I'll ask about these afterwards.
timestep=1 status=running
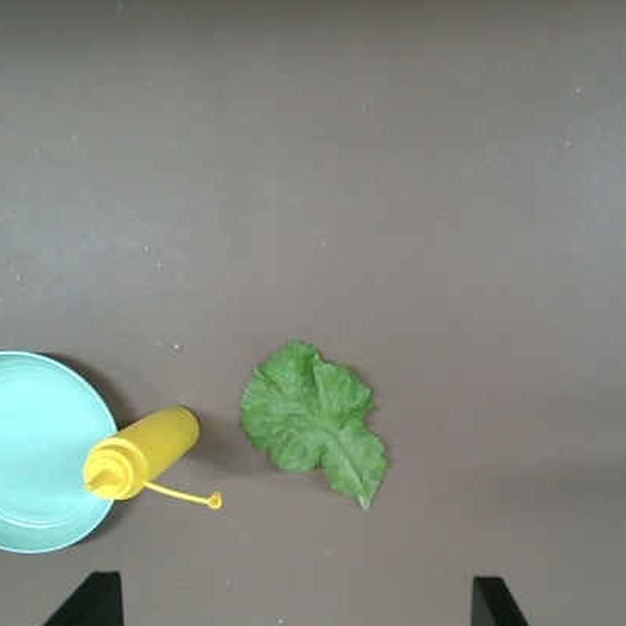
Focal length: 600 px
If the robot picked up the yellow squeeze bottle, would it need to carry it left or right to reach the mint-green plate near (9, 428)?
left

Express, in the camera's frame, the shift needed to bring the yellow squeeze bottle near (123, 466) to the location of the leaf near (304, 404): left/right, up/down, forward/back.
12.2 cm right, 3.8 cm up, 12.8 cm forward

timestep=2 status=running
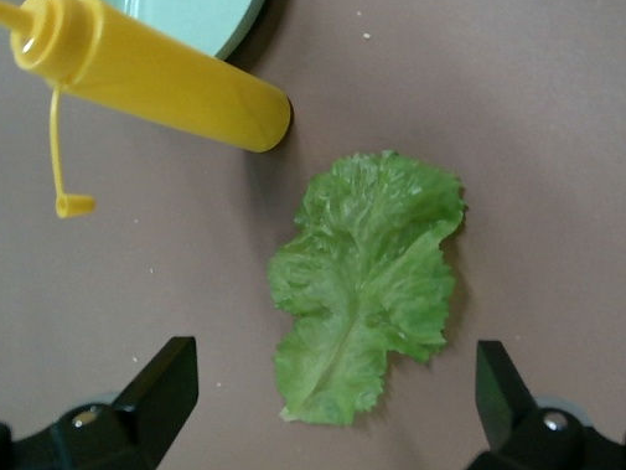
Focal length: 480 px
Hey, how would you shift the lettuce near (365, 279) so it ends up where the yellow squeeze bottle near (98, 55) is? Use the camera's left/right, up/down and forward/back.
11.5 cm left, 10.9 cm up, 5.6 cm back

